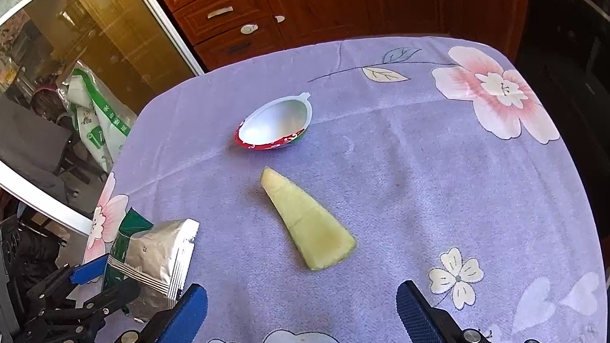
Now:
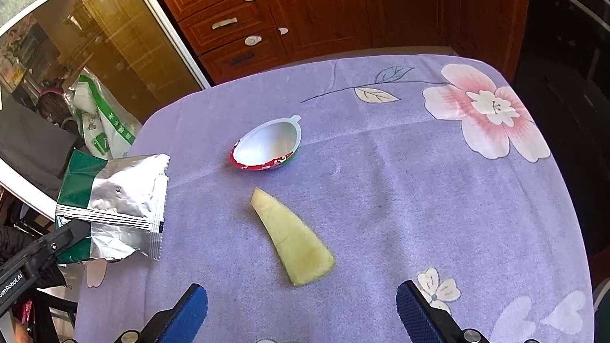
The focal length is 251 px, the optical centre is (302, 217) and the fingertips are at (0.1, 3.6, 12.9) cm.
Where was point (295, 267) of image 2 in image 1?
[312, 250]
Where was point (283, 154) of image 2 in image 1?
[293, 132]
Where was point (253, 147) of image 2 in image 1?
[260, 126]
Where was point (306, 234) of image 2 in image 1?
[322, 215]
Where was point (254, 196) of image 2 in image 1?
[264, 177]
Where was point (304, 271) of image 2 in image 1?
[321, 254]
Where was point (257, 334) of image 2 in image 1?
[271, 325]
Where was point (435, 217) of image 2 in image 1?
[454, 196]
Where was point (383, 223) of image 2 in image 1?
[402, 203]
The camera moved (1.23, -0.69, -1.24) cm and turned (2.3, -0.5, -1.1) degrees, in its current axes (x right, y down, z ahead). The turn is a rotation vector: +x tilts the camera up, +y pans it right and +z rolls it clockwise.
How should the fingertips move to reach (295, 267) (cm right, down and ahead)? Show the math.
In image 1: (312, 250)
Lens distortion: small
Corrected for the turn = (312, 250) rotated by (-2.3, 0.5, 1.1) degrees = (314, 261)
Disparity in x = 314 - 295 = 19 px
Pixels from centre = 314 - 302 = 12 px
Depth = (focal length * move right - pixels from centre * move ahead) / disparity = (251 * 1.23 - 12 * (-1.24)) / 19 = (308.73 - (-14.88)) / 19 = 323.61 / 19 = 17.0 cm
Right of the camera = (x - centre x) * depth / focal length = (295 - 302) * 17.0 / 251 = -0.5 cm
Down from the camera = (y - centre y) * depth / focal length = (267 - 217) * 17.0 / 251 = 3.4 cm
Offset = (right, down, depth) - fingertips = (-0.5, 3.4, 17.0) - (0.1, 3.6, 12.9) = (-0.6, -0.2, 4.1) cm
Between the fingers? no
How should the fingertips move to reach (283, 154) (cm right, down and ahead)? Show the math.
In image 1: (293, 132)
Lens distortion: small
Corrected for the turn = (293, 132) rotated by (-2.3, 0.5, 1.1) degrees = (297, 143)
Disparity in x = 297 - 283 = 14 px
Pixels from centre = 297 - 302 = -5 px
Depth = (focal length * move right - pixels from centre * move ahead) / disparity = (251 * 1.23 - (-5) * (-1.24)) / 14 = (308.73 - 6.2) / 14 = 302.53 / 14 = 21.6 cm
Right of the camera = (x - centre x) * depth / focal length = (283 - 302) * 21.6 / 251 = -1.6 cm
Down from the camera = (y - centre y) * depth / focal length = (154 - 217) * 21.6 / 251 = -5.4 cm
Offset = (right, down, depth) - fingertips = (-1.6, -5.4, 21.6) - (0.1, 3.6, 12.9) = (-1.7, -9.0, 8.7) cm
Between the fingers? no
